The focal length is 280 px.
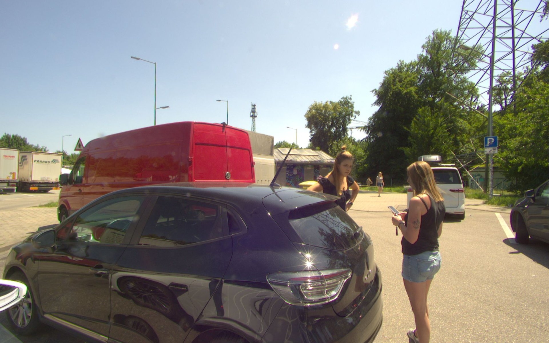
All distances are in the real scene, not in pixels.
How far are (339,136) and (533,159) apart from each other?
46.8m

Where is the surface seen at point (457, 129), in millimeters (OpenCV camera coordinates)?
(31648, -7856, 48770)

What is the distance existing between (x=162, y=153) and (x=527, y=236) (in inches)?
309

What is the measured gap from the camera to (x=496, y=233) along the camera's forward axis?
7628 mm

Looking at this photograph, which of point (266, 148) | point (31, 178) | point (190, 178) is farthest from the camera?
point (31, 178)

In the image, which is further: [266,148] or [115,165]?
[266,148]

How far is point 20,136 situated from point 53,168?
183 feet

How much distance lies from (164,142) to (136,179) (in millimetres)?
1104

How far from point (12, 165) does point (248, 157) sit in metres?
29.8

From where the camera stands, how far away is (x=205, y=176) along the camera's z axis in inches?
202

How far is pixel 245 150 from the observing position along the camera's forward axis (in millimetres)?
6060

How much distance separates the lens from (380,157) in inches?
2023

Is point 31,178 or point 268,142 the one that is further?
point 31,178

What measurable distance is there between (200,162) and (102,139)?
3559 millimetres

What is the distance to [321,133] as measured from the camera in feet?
211

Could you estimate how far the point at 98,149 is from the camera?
7.05 m

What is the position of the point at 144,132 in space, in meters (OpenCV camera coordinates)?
(-2.70, -0.88, 5.82)

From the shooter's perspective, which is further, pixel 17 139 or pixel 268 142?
pixel 17 139

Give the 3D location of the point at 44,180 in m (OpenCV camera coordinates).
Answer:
(-22.99, 0.32, 28.03)

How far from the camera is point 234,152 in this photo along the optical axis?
5.73m

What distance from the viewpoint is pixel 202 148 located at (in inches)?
202

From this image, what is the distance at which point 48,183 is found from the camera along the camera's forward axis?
93.0 ft

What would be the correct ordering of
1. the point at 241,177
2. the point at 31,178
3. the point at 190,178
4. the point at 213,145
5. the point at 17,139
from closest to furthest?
1. the point at 190,178
2. the point at 213,145
3. the point at 241,177
4. the point at 31,178
5. the point at 17,139
